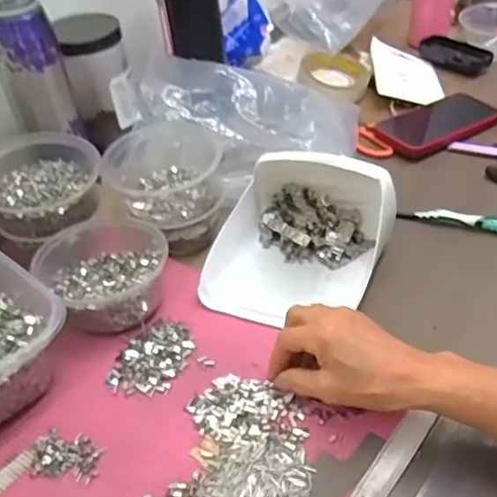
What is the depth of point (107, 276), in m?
0.532
